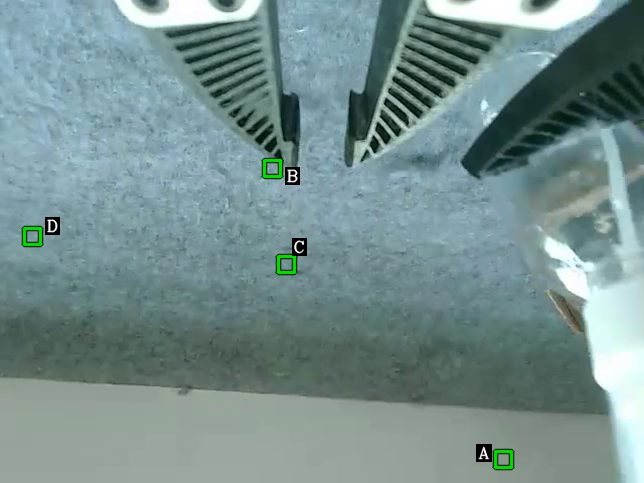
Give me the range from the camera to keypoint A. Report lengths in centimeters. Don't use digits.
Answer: fifty centimetres
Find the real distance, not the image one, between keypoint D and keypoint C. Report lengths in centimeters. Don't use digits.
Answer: nineteen centimetres
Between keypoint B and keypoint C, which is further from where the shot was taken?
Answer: keypoint C
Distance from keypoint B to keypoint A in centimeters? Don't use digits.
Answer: forty-two centimetres
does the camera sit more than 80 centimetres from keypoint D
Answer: no
